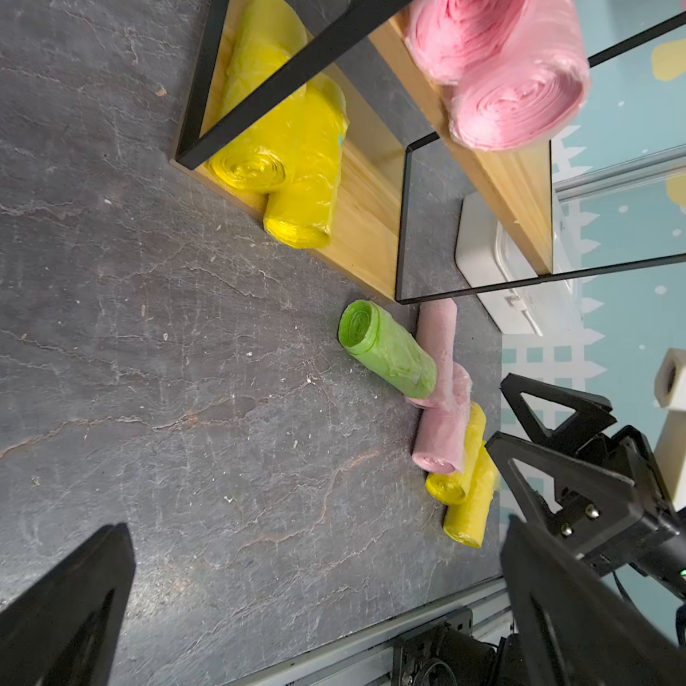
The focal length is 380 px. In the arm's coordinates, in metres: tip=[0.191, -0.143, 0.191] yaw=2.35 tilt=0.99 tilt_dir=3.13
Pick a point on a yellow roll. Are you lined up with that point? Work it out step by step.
Yellow roll: pixel (255, 163)
Going straight down, the gripper lands at: (80, 465)
Gap right in the image ≈ 0.078 m
Gap up in the image ≈ 0.186 m
Image right, in the arm's axes = (cos(yaw), sin(yaw)) = (cos(2.35), sin(2.35)) = (-0.703, 0.711)
Image up, in the arm's axes = (-sin(yaw), cos(yaw)) = (-0.711, -0.703)
Move = gap right × image right + gap up × image up = 0.078 × (-0.703, 0.711) + 0.186 × (-0.711, -0.703) = (-0.187, -0.075) m
Target = tip + move = (0.191, -0.143) + (-0.187, -0.075) = (0.004, -0.218) m
Length of the move = √((-0.187)² + (-0.075)²) = 0.201 m
Lined up (within 0.02 m)? 0.201 ≥ 0.02, so no
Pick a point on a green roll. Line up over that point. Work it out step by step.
Green roll: pixel (377, 341)
Going straight down, the gripper lands at: (80, 465)
Gap right in the image ≈ 0.239 m
Gap up in the image ≈ 0.086 m
Image right, in the arm's axes = (cos(yaw), sin(yaw)) = (cos(2.35), sin(2.35)) = (-0.703, 0.711)
Image up, in the arm's axes = (-sin(yaw), cos(yaw)) = (-0.711, -0.703)
Move = gap right × image right + gap up × image up = 0.239 × (-0.703, 0.711) + 0.086 × (-0.711, -0.703) = (-0.229, 0.109) m
Target = tip + move = (0.191, -0.143) + (-0.229, 0.109) = (-0.038, -0.034) m
Length of the move = √((-0.229)² + 0.109²) = 0.254 m
Lined up to begin with (within 0.02 m)? 0.254 ≥ 0.02, so no
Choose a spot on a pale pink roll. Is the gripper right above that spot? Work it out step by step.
Pale pink roll: pixel (442, 427)
Going straight down, the gripper lands at: (80, 465)
Gap right in the image ≈ 0.375 m
Gap up in the image ≈ 0.003 m
Image right, in the arm's axes = (cos(yaw), sin(yaw)) = (cos(2.35), sin(2.35)) = (-0.703, 0.711)
Image up, in the arm's axes = (-sin(yaw), cos(yaw)) = (-0.711, -0.703)
Move = gap right × image right + gap up × image up = 0.375 × (-0.703, 0.711) + 0.003 × (-0.711, -0.703) = (-0.266, 0.265) m
Target = tip + move = (0.191, -0.143) + (-0.266, 0.265) = (-0.075, 0.122) m
Length of the move = √((-0.266)² + 0.265²) = 0.375 m
Lined up (within 0.02 m)? 0.375 ≥ 0.02, so no
